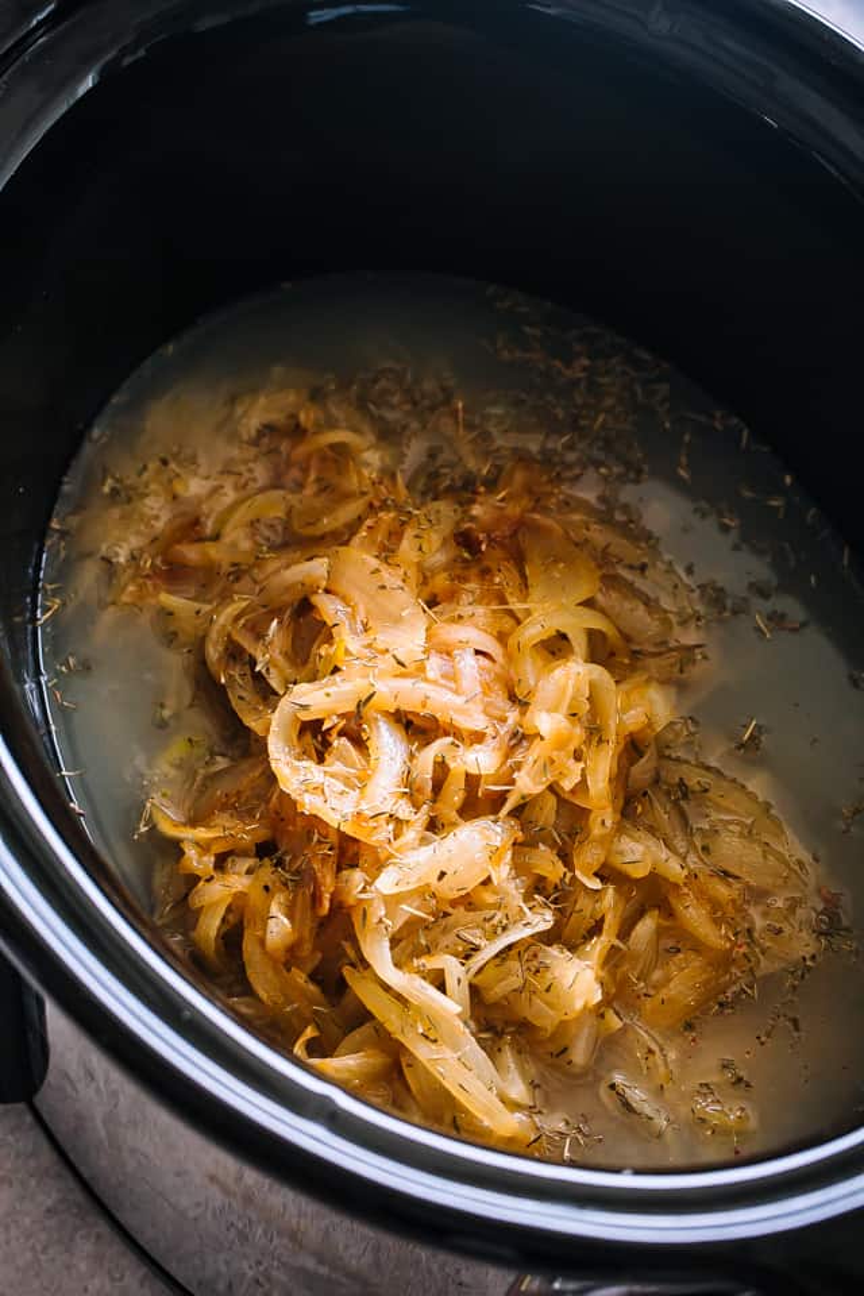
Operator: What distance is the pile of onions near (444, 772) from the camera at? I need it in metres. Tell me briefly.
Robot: The estimated depth of the pile of onions near (444, 772) from the camera is 0.494 m.
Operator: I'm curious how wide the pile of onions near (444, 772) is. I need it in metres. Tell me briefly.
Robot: Measured across, the pile of onions near (444, 772) comes to 0.134 m.
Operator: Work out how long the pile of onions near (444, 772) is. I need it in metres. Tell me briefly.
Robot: Measured along its longest side, the pile of onions near (444, 772) is about 0.190 m.
